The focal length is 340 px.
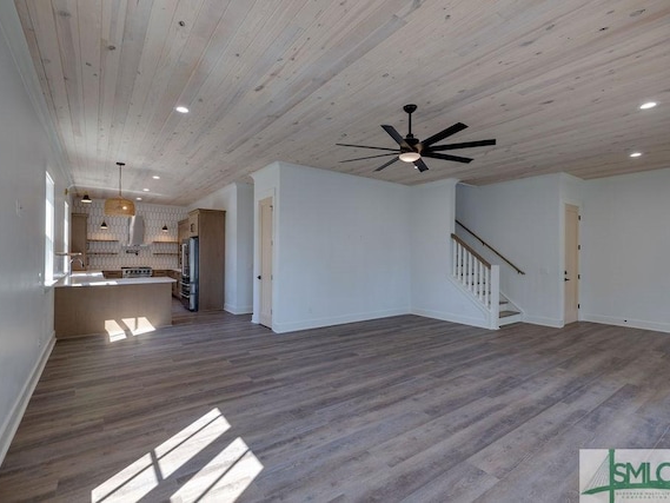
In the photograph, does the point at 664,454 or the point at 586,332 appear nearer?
the point at 664,454

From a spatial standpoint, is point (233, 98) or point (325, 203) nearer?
point (233, 98)

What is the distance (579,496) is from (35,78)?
5.12 meters

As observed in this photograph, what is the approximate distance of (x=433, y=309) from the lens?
7.32 m

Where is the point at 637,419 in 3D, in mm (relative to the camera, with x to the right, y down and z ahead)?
(2552, 1423, 2884)

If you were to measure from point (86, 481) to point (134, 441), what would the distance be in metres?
0.45

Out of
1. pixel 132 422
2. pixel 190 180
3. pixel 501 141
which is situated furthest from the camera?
pixel 190 180

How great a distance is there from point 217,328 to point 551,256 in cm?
649

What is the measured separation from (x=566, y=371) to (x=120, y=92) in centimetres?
573

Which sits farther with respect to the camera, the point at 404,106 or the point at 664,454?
the point at 404,106

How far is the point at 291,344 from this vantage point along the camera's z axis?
16.7 feet

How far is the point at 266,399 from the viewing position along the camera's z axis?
10.4ft

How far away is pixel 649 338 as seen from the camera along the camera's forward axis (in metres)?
5.63

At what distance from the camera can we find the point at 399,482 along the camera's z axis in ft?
6.77

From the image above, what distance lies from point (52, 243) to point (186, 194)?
14.5 ft

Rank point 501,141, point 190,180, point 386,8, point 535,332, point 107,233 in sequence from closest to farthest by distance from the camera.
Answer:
point 386,8, point 501,141, point 535,332, point 190,180, point 107,233

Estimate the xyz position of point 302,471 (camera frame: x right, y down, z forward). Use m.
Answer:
(-0.21, 1.40, 2.15)

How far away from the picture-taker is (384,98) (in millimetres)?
3347

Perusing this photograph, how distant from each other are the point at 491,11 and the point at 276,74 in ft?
5.54

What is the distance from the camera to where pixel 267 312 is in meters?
6.26

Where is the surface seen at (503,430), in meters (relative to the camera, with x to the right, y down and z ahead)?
(1.33, 1.42, 2.69)

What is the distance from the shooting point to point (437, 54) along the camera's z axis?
2634mm

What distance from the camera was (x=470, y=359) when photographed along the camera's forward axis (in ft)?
14.6
